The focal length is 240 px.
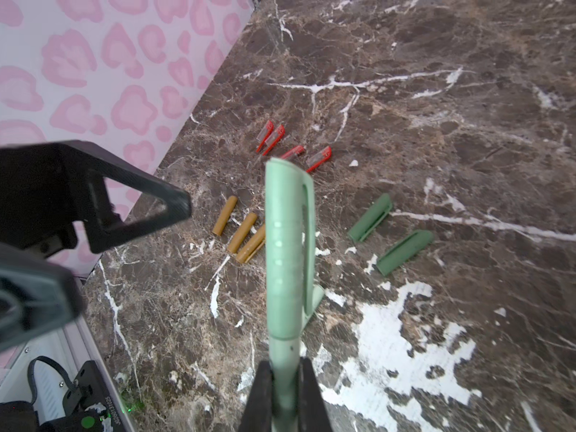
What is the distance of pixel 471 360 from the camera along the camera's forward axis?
200 mm

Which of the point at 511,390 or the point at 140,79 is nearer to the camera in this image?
the point at 511,390

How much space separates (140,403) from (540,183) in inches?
19.78

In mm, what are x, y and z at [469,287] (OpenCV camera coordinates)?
(158, 59, 215)

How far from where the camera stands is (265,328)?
28.0cm

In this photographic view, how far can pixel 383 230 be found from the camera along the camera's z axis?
26.2cm

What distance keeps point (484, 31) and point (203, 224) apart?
0.43 metres

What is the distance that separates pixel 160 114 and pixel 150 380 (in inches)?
18.75

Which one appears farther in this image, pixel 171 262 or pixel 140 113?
pixel 140 113

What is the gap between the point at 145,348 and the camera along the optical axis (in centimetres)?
34.4

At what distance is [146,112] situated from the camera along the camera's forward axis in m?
0.51

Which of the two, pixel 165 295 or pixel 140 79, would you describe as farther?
pixel 140 79

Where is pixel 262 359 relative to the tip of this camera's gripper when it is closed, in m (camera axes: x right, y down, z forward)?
(-0.025, 0.099, 0.175)

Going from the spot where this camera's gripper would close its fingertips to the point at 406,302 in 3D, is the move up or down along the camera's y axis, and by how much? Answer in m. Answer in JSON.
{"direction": "down", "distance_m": 0.026}

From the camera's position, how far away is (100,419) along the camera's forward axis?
0.31 metres

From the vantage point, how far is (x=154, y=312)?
0.36 m

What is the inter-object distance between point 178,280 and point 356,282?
261mm

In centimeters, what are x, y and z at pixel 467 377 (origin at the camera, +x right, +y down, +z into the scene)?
(14.3, 12.1, 19.7)

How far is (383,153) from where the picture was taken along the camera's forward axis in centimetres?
29.0

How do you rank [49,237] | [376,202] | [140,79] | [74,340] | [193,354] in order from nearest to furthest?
[49,237], [376,202], [193,354], [74,340], [140,79]

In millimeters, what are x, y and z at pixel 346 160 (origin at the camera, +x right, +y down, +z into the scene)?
(73, -65, 308)

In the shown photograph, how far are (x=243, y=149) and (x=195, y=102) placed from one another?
11.13 inches

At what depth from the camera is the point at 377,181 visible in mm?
282

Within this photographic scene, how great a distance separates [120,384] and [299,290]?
1.348 ft

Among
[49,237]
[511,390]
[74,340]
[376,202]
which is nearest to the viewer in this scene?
[49,237]

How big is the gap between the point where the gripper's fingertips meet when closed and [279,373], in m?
0.008

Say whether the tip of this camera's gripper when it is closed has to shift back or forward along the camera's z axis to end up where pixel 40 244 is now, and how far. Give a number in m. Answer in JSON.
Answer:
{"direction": "forward", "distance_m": 0.045}
